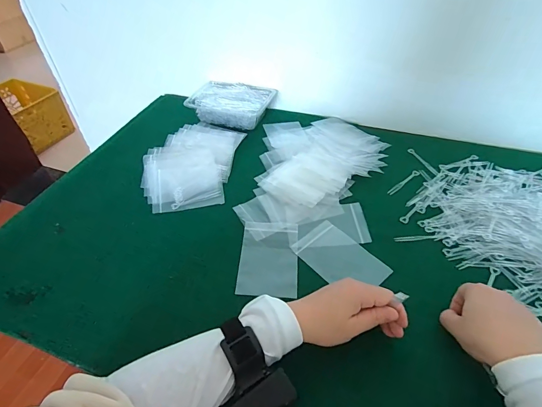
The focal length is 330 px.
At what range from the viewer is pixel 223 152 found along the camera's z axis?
0.618m

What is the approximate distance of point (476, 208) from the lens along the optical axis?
20.54 inches

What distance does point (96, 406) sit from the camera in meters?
0.275

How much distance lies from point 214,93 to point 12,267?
0.484 metres

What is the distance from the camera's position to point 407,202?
551 millimetres

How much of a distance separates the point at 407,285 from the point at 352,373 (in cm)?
13.5

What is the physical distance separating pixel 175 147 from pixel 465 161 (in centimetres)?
53.9

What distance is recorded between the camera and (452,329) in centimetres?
37.1

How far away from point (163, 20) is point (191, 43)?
0.097 meters

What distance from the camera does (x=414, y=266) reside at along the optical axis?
18.32 inches

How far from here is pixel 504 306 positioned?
0.335 metres

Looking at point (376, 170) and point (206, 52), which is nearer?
point (376, 170)

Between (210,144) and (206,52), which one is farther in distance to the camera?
(206,52)

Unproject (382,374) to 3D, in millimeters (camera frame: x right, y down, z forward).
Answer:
(122, 188, 375)

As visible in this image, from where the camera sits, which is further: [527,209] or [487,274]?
[527,209]

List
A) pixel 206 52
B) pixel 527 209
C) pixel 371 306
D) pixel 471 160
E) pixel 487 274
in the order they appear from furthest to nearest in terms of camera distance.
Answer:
pixel 206 52, pixel 471 160, pixel 527 209, pixel 487 274, pixel 371 306

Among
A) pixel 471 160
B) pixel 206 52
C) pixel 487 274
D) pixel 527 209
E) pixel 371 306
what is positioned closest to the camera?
pixel 371 306

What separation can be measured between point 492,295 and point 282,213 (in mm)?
286

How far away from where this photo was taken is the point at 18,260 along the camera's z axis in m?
0.468

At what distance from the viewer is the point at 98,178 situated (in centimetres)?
59.1

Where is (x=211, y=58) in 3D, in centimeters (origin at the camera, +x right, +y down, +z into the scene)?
(-18.9, -45.6, 101.5)

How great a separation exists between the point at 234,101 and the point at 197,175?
0.213 m

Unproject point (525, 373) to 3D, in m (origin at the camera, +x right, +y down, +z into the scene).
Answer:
(0.215, 0.143, 0.294)
